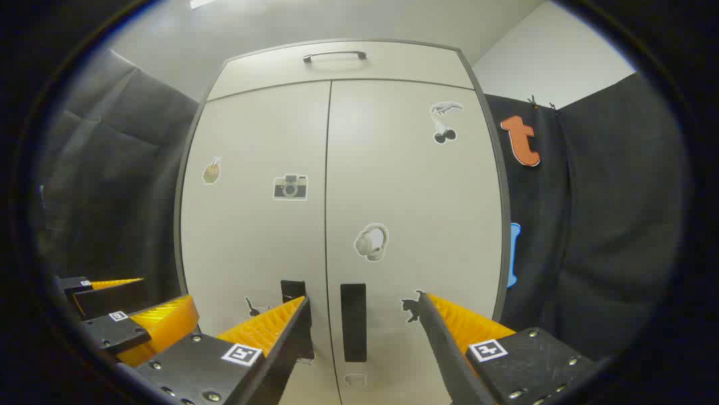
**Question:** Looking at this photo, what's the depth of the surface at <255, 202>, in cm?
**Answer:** 26.6 cm.

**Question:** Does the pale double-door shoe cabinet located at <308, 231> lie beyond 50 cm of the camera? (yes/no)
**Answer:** No.

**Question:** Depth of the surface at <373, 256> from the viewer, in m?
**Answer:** 0.258 m.

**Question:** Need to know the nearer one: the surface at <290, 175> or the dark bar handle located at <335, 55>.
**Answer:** The surface at <290, 175>.

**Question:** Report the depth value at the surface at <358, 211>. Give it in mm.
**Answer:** 268 mm.

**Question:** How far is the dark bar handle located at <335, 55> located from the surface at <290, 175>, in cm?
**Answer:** 29.6 cm.

